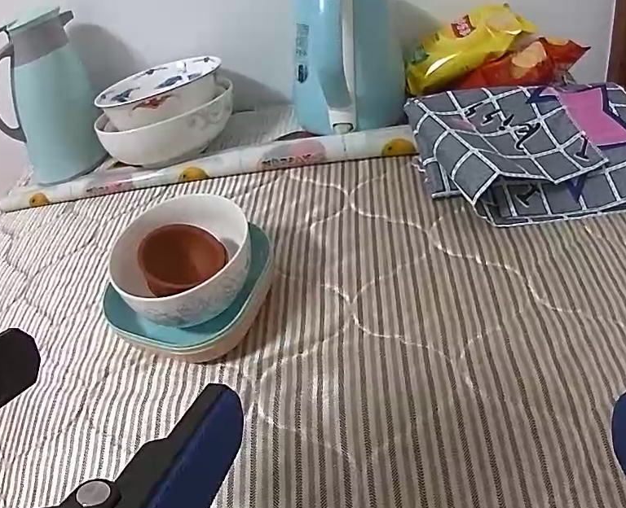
farther of the small brown bowl at (180, 256) and pixel (622, 333): small brown bowl at (180, 256)
distance between pixel (622, 390) and the small brown bowl at (180, 256) (inches): 14
depth offset pixel (26, 425) relative to pixel (619, 474) (inches): 5
pixel (340, 151)/the white bowl at (191, 303) closer to camera: white bowl at (191, 303)
pixel (540, 390) camera range (inches): 12
the white bowl at (191, 303) ↔ pixel (340, 151) distance (inches): 11
estimated depth of pixel (489, 478) (inches): 11
pixel (622, 390) distance to camera (inches): 12
